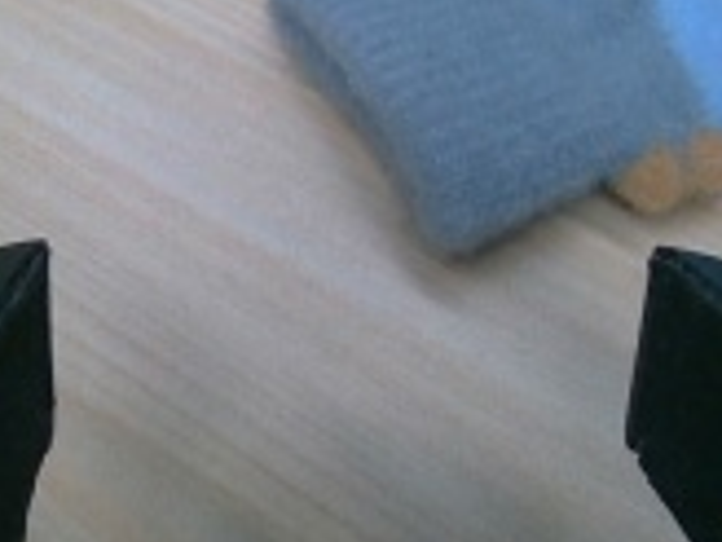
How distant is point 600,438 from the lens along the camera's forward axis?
0.13m

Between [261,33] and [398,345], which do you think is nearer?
[398,345]

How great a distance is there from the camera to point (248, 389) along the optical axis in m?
0.13

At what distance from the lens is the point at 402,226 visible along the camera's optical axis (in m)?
0.15

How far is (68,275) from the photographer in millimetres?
141

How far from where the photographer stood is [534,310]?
0.459 feet

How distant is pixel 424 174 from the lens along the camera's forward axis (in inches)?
5.40

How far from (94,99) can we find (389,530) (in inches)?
3.32

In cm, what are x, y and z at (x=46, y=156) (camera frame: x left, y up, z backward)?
(5.1, 1.9, -15.0)

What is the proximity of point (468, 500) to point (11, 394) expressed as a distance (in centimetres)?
6.7

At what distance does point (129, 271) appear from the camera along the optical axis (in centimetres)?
14.1

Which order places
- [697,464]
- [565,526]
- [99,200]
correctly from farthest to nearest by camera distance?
[99,200] → [565,526] → [697,464]

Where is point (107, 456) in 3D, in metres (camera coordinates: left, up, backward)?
(0.035, -0.025, -0.128)

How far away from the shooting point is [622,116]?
5.57 inches

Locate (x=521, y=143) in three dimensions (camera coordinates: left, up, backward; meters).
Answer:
(-0.022, 0.018, -0.137)

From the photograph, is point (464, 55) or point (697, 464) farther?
point (464, 55)

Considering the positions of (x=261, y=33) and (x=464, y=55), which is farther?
(x=261, y=33)

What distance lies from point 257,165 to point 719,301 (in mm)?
83

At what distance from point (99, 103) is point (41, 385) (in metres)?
0.08

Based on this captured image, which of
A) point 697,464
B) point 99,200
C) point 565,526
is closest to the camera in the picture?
point 697,464

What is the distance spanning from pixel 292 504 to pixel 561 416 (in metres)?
0.04

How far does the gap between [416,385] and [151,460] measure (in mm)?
37

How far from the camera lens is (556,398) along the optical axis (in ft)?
0.44
